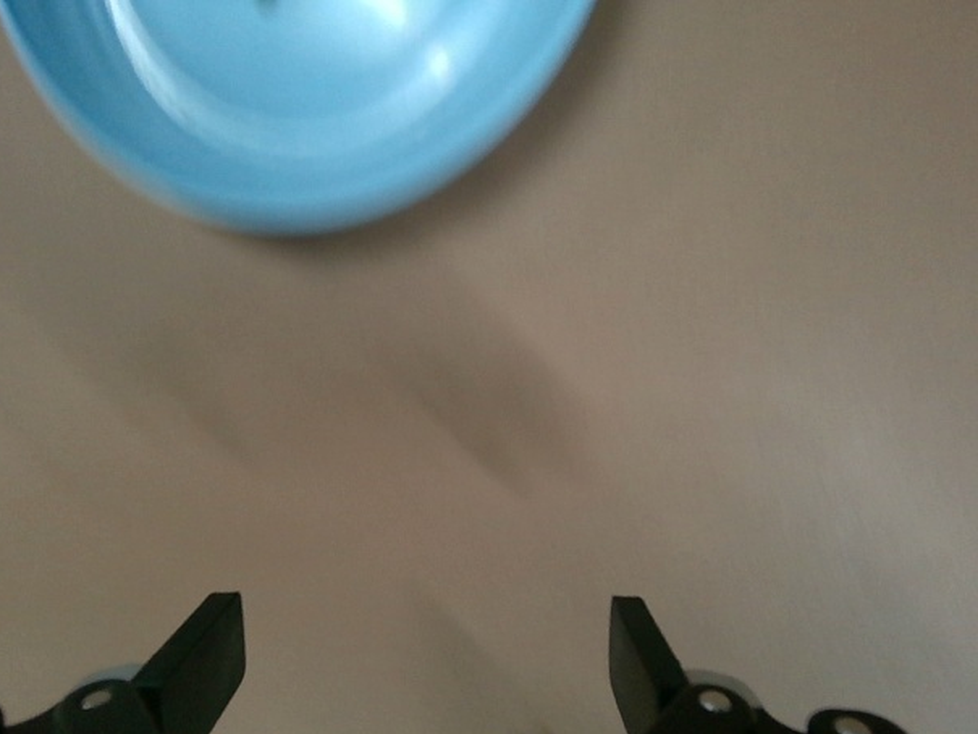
the glossy medium-blue round plate located at 296,117 approach depth from the fingertips - 0.05 m.
Vertical direction from the gripper's centerline to the glossy medium-blue round plate located at 296,117 in wrist view - Up.
the glossy medium-blue round plate located at 296,117 lateral displacement from the fingertips - Left 0.04 m.
